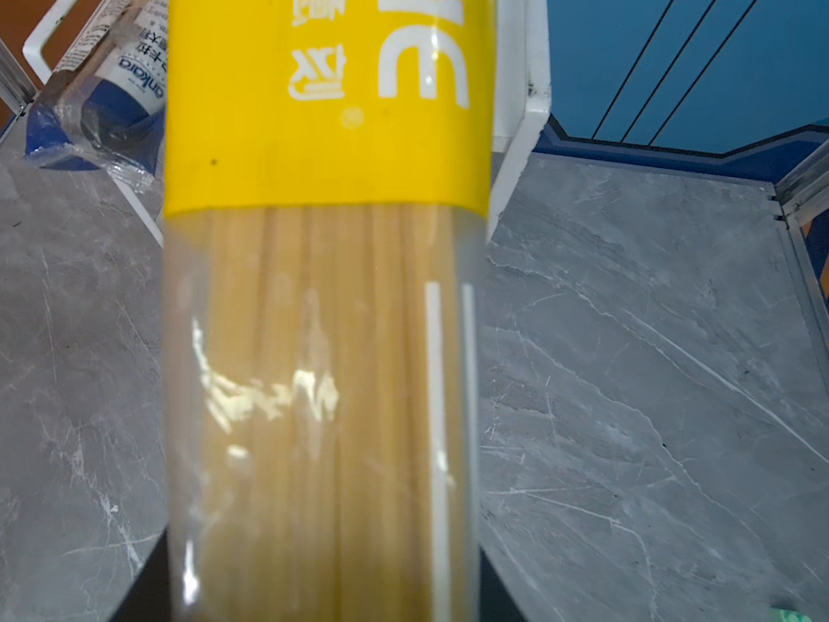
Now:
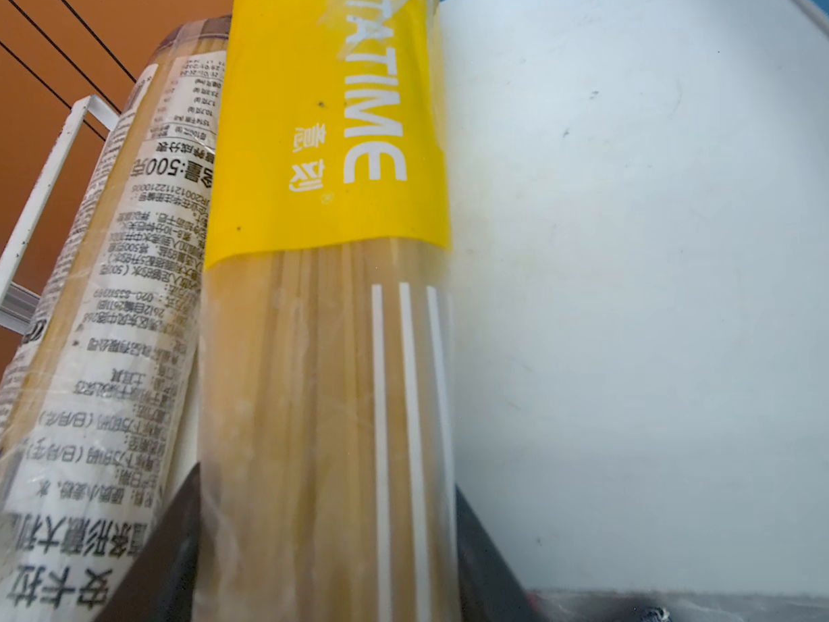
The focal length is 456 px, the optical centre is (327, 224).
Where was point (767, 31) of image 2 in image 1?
out of view
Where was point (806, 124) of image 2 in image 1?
[500, 22]
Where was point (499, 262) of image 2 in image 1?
hidden
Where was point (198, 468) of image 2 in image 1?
on the gripper
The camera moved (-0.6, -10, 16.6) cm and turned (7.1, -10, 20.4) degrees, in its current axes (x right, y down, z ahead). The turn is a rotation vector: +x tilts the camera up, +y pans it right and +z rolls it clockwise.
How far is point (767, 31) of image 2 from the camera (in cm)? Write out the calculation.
In image 1: out of view, so can't triangulate
Depth ≈ 13.2 cm
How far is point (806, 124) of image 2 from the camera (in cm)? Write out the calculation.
In image 1: (500, 22)
Lens distortion: small, but non-square pixels can throw off triangulation
Depth ≈ 11.5 cm
